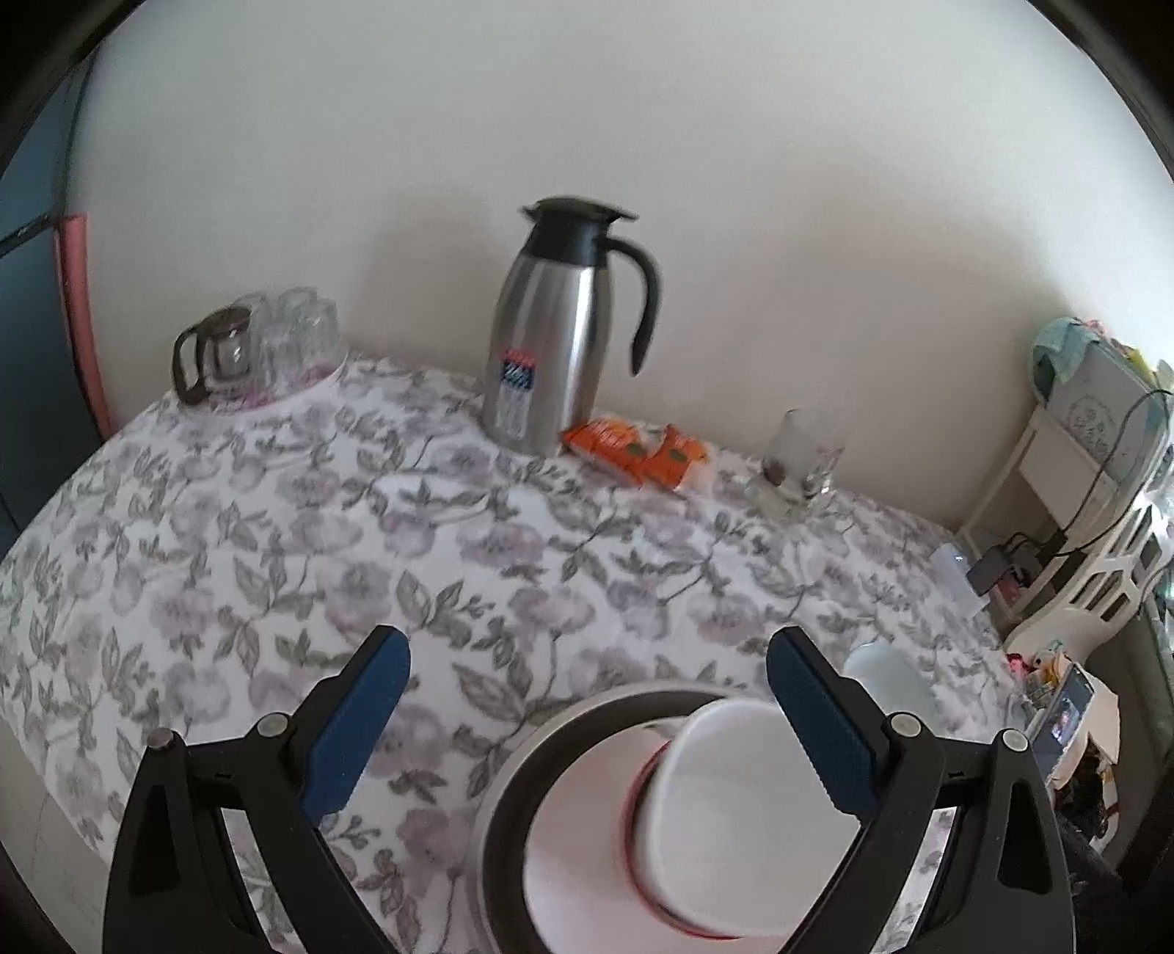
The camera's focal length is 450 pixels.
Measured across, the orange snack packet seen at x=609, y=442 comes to 8.0 centimeters.
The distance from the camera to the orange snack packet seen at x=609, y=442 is 47.8 centimeters.
